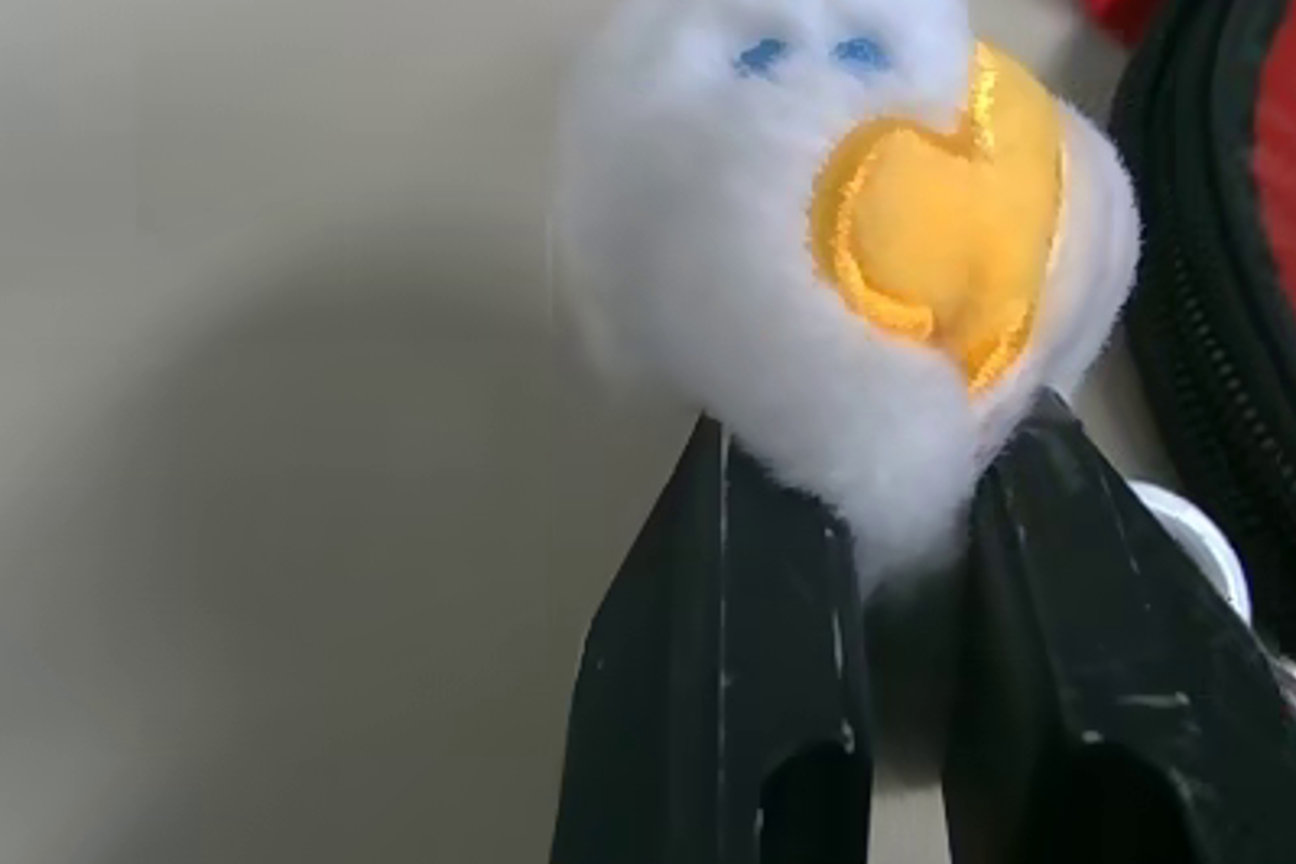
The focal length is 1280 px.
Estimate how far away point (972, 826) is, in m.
0.07
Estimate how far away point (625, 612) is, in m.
0.07
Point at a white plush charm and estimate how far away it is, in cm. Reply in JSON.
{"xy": [842, 212], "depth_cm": 7.4}
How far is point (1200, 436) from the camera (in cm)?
13.7
